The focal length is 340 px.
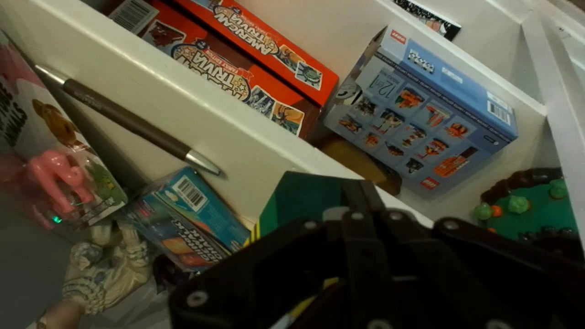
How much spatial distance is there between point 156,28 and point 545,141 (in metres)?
0.49

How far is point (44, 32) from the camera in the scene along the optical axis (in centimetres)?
19.9

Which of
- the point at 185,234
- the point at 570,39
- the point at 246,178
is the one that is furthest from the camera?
the point at 570,39

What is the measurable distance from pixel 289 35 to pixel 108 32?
297 millimetres

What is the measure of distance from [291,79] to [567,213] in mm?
383

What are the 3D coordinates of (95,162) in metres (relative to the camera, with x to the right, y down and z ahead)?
(-0.140, -0.002, 0.234)

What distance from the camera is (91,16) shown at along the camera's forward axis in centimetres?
19.3

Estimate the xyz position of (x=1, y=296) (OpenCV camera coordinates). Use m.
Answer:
(-0.373, 0.166, 0.427)

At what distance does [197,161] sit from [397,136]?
28.4 centimetres

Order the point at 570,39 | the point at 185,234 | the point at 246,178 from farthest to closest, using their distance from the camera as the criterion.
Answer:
1. the point at 570,39
2. the point at 185,234
3. the point at 246,178

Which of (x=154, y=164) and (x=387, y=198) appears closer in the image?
(x=387, y=198)

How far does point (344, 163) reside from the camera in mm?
509

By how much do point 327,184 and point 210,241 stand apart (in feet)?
0.36

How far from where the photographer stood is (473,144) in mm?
397

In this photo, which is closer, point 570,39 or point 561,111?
point 561,111

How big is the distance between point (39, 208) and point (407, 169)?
41.1cm

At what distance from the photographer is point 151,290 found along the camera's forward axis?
19.26 inches

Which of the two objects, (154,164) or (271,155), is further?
(154,164)

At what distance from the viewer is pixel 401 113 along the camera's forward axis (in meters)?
0.40

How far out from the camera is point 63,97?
0.23 metres

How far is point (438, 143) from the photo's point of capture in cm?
41.2

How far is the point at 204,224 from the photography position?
0.23m

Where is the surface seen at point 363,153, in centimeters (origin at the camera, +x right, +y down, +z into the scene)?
(9.9, -1.8, 48.8)
